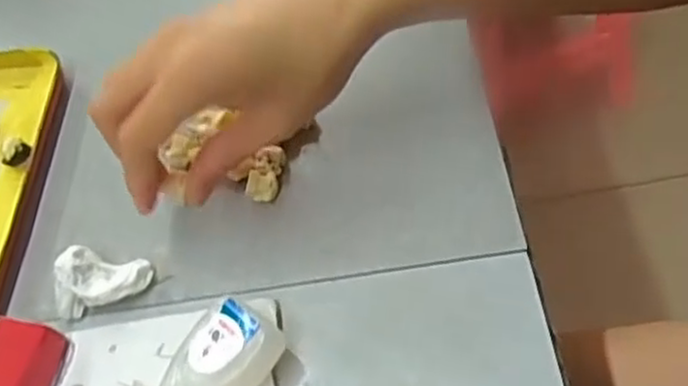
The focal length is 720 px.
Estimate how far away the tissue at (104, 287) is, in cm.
33.3
